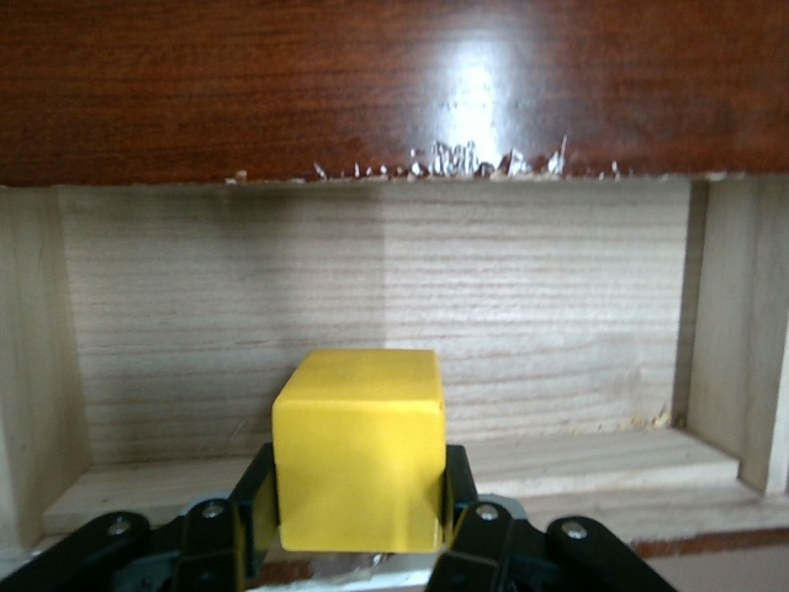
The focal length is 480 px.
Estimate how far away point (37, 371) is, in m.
0.186
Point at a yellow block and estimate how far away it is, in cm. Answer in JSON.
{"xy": [360, 418], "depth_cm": 13.8}
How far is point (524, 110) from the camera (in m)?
0.135
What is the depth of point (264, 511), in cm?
13.1
